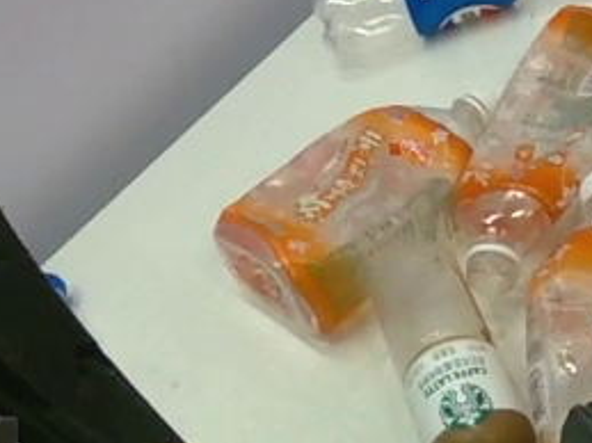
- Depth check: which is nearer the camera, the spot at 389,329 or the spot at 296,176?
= spot at 389,329
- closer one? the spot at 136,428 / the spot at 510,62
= spot at 136,428
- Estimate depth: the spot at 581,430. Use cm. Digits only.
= 14.4
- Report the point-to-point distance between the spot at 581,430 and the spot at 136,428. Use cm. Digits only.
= 9.9
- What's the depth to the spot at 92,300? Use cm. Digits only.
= 70.7
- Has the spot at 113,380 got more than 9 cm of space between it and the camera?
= Yes.
